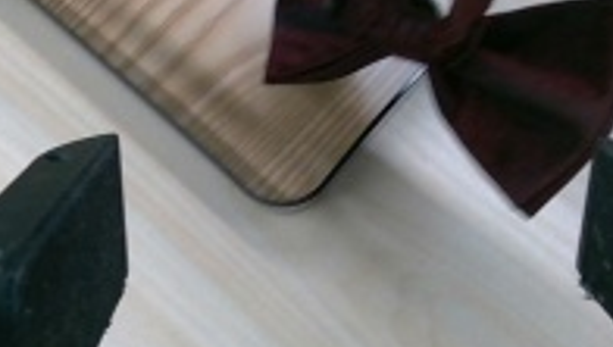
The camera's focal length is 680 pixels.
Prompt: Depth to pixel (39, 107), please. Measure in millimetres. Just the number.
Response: 274

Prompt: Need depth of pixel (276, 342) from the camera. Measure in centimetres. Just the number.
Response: 25.7

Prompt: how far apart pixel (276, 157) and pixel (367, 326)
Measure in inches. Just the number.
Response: 2.8

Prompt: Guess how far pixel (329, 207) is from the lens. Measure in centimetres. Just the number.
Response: 26.6

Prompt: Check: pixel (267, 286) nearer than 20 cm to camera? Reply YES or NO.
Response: NO

